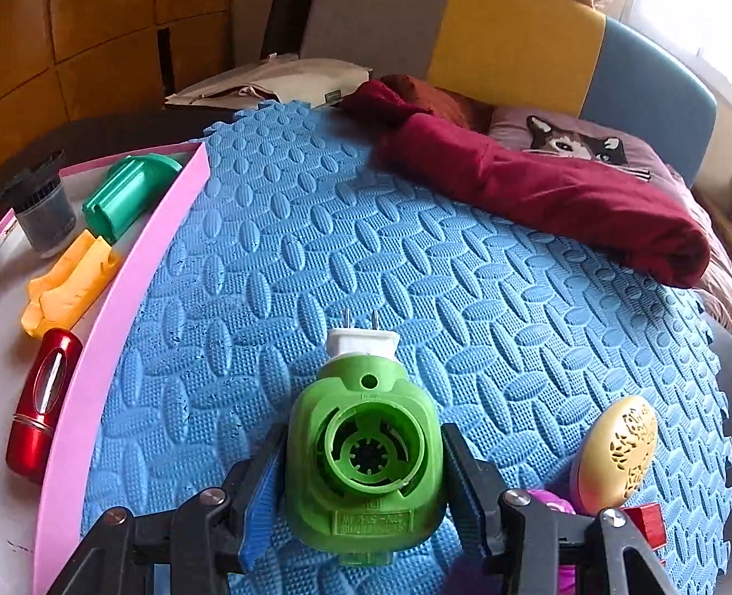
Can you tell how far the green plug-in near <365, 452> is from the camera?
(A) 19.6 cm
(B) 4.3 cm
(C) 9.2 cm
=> C
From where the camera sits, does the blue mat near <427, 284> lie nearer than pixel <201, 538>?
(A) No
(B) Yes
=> A
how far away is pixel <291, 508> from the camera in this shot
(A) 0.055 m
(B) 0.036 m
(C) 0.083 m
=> C
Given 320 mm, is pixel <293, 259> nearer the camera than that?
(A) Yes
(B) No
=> A
